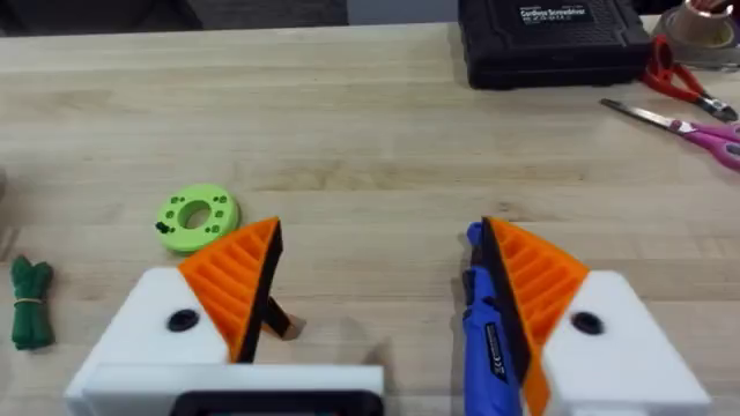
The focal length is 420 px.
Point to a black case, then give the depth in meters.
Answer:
(555, 34), 0.546 meters

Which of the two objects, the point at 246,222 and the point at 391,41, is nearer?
the point at 246,222

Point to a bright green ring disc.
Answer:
[194,217]

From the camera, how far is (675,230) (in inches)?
18.12

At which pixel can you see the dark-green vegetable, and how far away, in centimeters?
(28, 303), 43.2 centimeters

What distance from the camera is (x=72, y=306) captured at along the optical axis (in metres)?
0.450

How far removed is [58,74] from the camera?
64.9cm

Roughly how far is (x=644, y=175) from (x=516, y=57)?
0.211 metres

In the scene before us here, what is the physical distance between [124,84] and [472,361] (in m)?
0.614

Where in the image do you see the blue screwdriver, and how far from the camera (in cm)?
(486, 335), 37.2 cm

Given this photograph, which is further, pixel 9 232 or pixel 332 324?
pixel 9 232

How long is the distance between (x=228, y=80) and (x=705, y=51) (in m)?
0.667

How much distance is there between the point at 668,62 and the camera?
0.570m

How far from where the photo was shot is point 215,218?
1.555 ft

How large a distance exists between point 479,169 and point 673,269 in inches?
8.95

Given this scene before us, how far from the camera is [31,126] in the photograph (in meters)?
0.594

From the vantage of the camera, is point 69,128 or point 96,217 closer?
point 96,217

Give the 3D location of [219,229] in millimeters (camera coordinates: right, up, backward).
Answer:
(-175, -31, -475)

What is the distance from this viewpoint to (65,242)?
1.614 ft

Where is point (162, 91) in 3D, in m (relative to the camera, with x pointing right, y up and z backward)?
(-0.311, 0.161, -0.617)

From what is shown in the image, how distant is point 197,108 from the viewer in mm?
596
